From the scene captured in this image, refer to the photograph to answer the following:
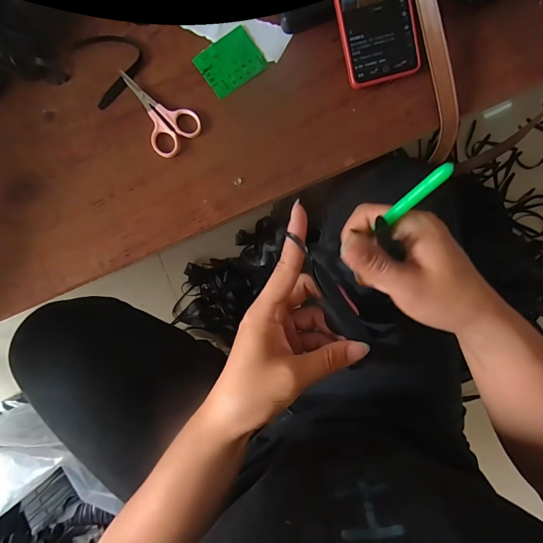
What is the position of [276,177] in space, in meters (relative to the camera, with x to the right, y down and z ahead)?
(0.006, -0.108, 0.390)

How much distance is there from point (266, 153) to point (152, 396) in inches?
16.88

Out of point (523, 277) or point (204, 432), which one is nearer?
point (204, 432)

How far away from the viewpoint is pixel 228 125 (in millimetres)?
398

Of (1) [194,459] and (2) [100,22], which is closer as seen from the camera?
(1) [194,459]

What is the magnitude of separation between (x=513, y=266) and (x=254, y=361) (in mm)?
714

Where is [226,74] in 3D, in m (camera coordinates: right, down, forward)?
(-0.052, -0.229, 0.396)

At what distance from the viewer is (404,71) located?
37.9 cm

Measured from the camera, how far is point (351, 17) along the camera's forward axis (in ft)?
1.202

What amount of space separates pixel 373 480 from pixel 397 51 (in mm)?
416

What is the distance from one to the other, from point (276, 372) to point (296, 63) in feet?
1.147

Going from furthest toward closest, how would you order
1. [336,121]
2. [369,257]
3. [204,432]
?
[336,121]
[204,432]
[369,257]

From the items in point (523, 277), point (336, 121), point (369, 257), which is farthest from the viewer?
point (523, 277)

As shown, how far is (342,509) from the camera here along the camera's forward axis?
216 mm

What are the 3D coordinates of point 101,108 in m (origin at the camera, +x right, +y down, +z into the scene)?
(-0.202, -0.194, 0.406)

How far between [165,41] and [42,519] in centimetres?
81.6

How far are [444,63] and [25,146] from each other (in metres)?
0.490

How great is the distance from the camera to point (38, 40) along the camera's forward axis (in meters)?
0.399

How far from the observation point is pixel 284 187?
388mm

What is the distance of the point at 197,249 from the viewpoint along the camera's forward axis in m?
0.855

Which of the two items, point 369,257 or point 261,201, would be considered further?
point 261,201

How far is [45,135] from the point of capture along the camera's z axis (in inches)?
16.22

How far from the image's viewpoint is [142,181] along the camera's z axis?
39.4 cm
